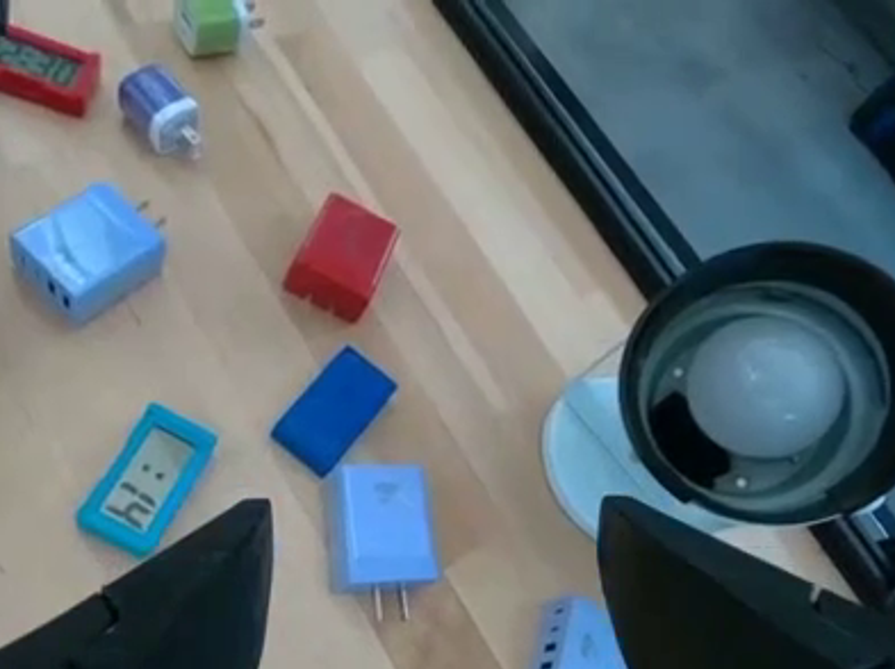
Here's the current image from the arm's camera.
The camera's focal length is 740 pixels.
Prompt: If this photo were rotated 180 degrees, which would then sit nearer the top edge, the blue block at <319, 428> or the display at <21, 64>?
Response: The blue block.

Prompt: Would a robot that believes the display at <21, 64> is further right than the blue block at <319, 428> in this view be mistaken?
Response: Yes.

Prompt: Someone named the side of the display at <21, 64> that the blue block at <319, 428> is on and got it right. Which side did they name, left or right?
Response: Right.

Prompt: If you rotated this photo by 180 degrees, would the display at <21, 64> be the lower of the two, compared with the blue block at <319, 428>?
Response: Yes.

